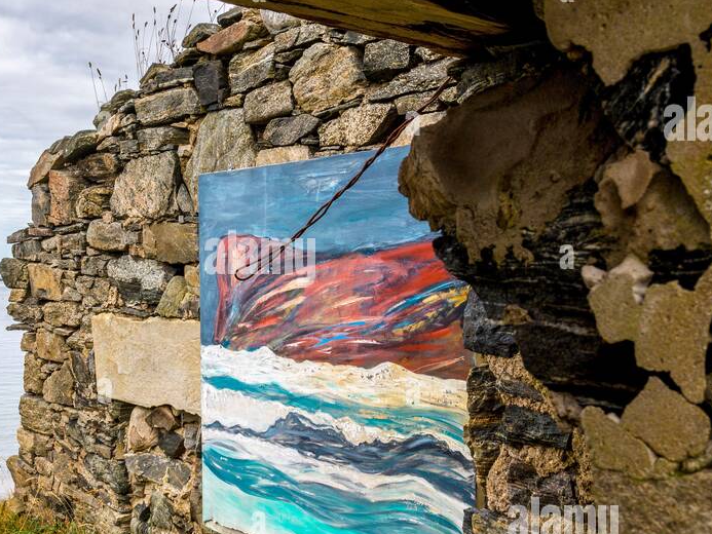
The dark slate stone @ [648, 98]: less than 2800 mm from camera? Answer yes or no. Yes
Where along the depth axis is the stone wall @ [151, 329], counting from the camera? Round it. 140 in
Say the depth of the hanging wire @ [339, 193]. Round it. 105 in
